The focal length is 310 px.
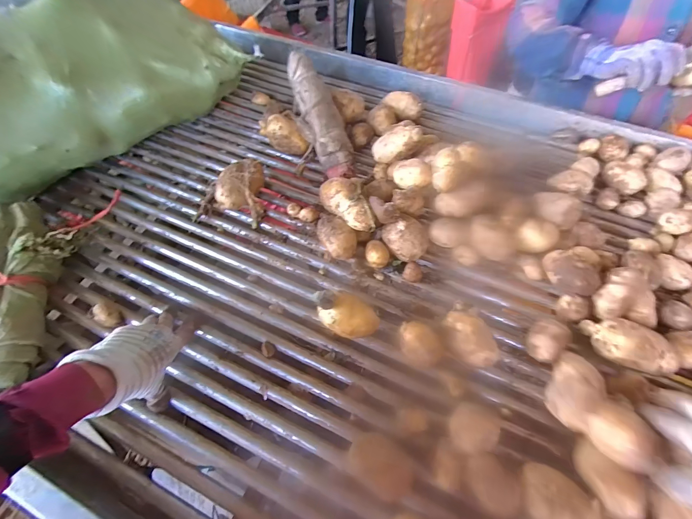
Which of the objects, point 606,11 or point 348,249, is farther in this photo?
point 606,11

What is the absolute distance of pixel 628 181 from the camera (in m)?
0.600

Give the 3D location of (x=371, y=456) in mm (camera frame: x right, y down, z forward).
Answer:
(33, 254, 401)

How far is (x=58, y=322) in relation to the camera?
1.546 ft

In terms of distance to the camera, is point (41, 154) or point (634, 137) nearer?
point (41, 154)

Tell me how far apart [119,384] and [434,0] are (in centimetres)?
248.4

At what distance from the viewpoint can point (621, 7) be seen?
634 millimetres

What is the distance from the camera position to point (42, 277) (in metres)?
0.501

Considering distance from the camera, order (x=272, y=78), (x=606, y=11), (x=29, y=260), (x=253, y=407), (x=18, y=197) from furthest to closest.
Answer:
(x=272, y=78)
(x=606, y=11)
(x=18, y=197)
(x=29, y=260)
(x=253, y=407)

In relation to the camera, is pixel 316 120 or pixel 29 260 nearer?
pixel 29 260

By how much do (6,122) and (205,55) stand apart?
35.4 centimetres

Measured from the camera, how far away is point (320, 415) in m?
0.424

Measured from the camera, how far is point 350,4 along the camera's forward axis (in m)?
1.931

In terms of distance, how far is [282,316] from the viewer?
49.7 centimetres

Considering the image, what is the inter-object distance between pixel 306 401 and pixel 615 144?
79.9cm

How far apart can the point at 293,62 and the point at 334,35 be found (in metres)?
1.825

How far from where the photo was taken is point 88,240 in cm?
56.5

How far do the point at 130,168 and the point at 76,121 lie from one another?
13.7 centimetres

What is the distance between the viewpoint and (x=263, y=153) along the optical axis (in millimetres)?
710

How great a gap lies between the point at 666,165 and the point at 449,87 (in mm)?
477

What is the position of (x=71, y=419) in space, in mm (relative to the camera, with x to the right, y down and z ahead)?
(-269, 157, 306)

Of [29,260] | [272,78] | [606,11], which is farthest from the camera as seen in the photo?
[272,78]

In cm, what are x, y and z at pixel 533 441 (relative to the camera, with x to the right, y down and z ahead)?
(23.9, 23.2, 39.7)
